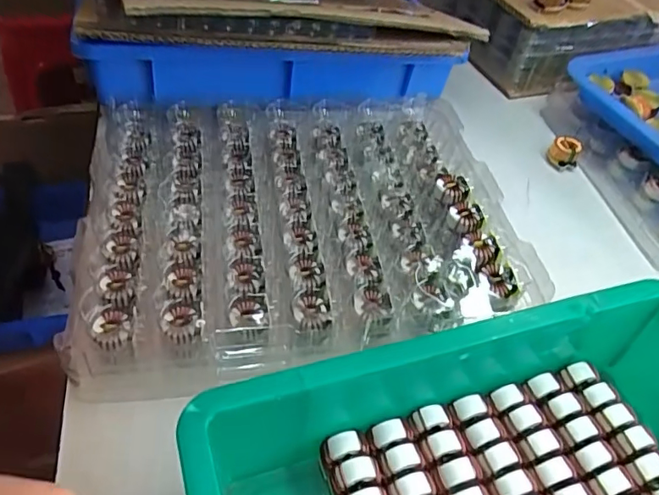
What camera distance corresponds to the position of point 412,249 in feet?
1.244

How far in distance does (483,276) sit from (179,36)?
307 millimetres

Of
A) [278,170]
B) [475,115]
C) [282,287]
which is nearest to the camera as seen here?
[282,287]

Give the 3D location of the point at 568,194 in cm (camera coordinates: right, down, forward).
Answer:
(22.8, -5.1, 49.8)

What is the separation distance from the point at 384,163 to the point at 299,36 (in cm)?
13.7

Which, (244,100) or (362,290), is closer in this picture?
(362,290)

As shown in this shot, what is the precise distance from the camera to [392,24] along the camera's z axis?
1.593ft

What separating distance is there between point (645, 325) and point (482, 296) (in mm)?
98

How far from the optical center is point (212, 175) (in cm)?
41.7

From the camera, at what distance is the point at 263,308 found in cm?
33.6

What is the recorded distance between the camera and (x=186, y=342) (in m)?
0.313

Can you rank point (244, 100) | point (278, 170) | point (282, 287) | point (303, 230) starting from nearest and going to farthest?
point (282, 287) < point (303, 230) < point (278, 170) < point (244, 100)

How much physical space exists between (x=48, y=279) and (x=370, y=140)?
475 millimetres

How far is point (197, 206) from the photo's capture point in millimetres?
393

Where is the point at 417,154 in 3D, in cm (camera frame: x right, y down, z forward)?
(7.7, -8.2, 45.9)

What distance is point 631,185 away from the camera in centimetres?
48.8

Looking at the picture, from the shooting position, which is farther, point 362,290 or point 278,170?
point 278,170

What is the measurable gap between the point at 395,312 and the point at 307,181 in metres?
0.139

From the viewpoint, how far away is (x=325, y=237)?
0.378 metres

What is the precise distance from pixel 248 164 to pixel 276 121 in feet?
0.229

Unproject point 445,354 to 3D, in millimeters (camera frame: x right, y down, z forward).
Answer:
(60, 55, 268)

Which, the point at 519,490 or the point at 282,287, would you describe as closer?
the point at 519,490

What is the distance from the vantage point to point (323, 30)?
473 mm
